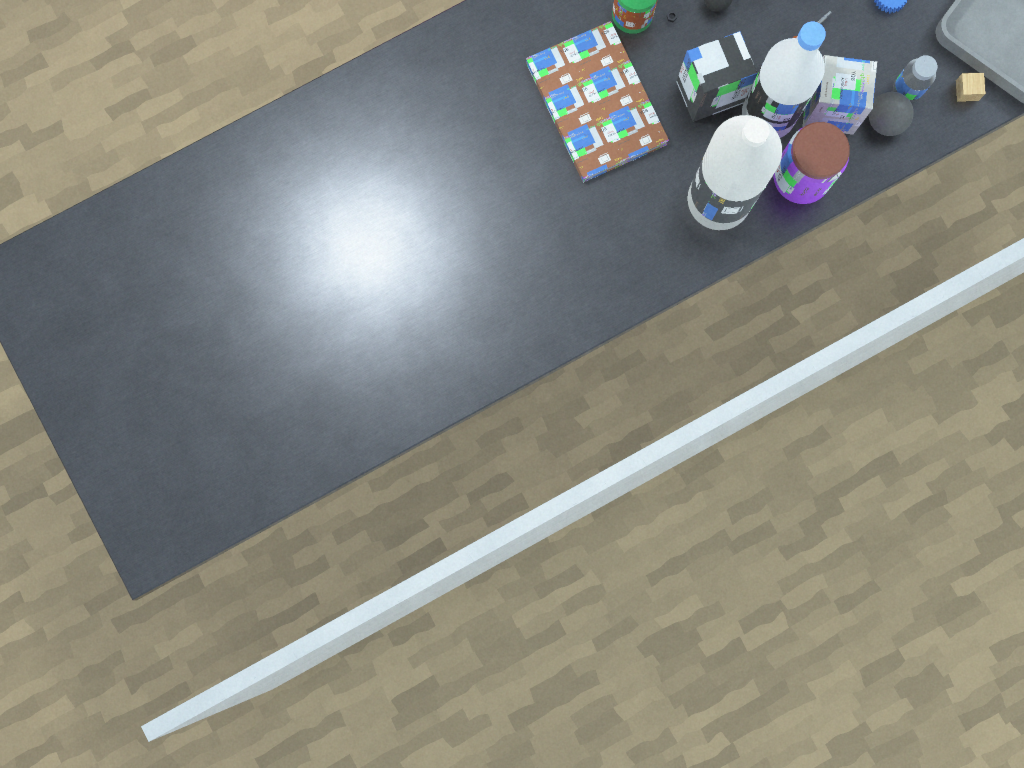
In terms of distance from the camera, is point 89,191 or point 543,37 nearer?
point 543,37

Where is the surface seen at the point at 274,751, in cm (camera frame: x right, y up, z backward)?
(-42.1, -65.2, -266.8)

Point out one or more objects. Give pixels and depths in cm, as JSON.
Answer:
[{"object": "jar", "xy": [812, 162], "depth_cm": 193.8}]

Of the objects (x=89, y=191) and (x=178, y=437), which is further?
(x=89, y=191)

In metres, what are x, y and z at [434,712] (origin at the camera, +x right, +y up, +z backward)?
(-0.138, -0.585, -2.678)

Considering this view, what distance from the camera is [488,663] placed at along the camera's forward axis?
2.690 metres

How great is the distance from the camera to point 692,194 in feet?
6.613

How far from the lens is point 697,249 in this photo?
205.7cm

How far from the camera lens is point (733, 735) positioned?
267.4 cm

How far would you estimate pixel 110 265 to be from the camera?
2.051m

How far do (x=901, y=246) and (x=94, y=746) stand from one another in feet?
5.651

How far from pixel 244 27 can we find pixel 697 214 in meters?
1.196

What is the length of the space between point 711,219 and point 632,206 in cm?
11.5

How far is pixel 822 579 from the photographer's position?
2.712 m

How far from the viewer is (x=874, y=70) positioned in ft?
6.474

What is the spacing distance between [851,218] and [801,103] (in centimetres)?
90.9

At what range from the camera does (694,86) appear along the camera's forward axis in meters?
1.998

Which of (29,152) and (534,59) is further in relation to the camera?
(29,152)
